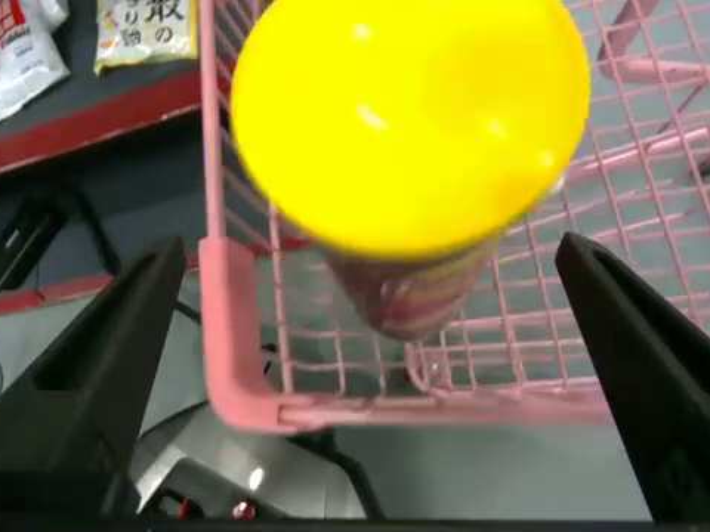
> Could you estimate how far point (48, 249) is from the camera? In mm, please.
1027
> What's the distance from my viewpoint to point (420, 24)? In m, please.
0.085
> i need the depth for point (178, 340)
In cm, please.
98.8
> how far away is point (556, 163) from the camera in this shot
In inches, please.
3.4
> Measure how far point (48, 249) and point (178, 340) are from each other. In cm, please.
36.1
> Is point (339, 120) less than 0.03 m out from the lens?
nope
